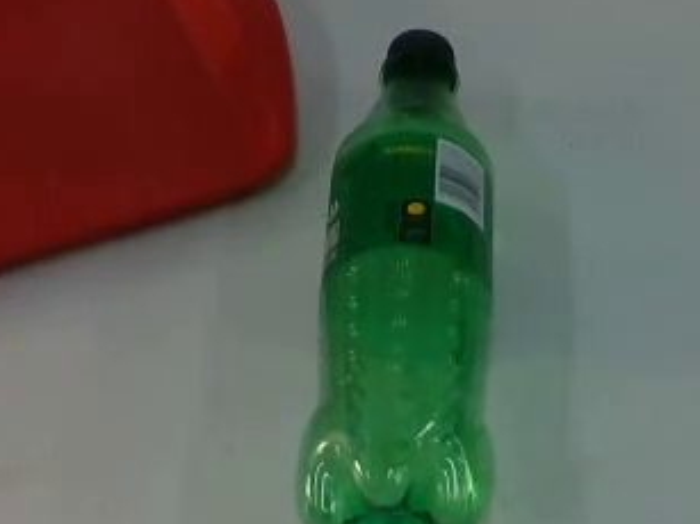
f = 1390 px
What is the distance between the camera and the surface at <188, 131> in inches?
24.0 inches.
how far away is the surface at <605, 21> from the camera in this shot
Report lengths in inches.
25.5 inches.
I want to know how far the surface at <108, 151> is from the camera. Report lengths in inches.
23.8 inches.
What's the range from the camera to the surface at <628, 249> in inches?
21.4 inches.
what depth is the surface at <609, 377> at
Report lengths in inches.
19.7 inches.
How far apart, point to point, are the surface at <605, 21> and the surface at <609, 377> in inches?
8.5 inches.
